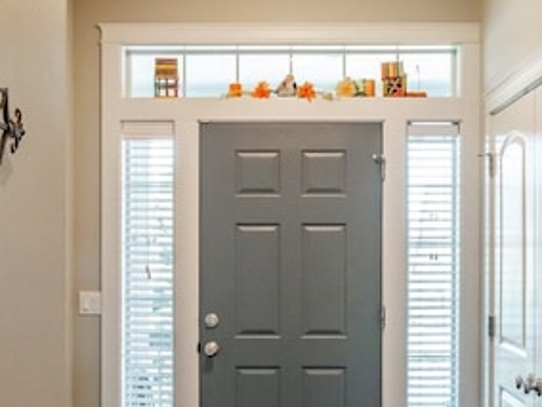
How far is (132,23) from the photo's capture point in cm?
341

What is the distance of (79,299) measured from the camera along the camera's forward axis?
3.33 meters

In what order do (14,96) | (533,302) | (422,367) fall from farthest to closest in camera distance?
1. (422,367)
2. (533,302)
3. (14,96)

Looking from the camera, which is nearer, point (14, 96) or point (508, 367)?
point (14, 96)

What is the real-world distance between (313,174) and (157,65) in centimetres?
96

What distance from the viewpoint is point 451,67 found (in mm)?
3412

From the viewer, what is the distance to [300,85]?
11.1 feet

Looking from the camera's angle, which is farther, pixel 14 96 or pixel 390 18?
pixel 390 18

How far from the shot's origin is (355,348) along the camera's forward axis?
3.22m

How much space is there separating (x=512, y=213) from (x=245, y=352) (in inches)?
55.8

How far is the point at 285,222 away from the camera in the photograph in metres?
3.26

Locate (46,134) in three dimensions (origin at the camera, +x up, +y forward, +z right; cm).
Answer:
(16, 161, -53)

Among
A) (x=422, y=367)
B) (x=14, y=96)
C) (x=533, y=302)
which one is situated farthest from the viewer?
(x=422, y=367)

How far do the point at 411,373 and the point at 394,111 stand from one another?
4.23 feet

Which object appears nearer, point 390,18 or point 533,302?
point 533,302

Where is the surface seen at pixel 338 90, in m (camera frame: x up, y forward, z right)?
(0.55, 3.33, 0.34)

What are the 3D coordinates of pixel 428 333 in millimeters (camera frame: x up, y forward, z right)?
(-643, 3229, 780)

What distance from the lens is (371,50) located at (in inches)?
134

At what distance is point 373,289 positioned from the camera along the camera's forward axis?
3.23m

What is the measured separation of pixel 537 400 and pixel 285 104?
1760 millimetres

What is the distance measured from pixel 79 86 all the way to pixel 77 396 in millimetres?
1543

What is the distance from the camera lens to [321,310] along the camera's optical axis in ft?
10.6

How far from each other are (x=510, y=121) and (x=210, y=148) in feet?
4.58
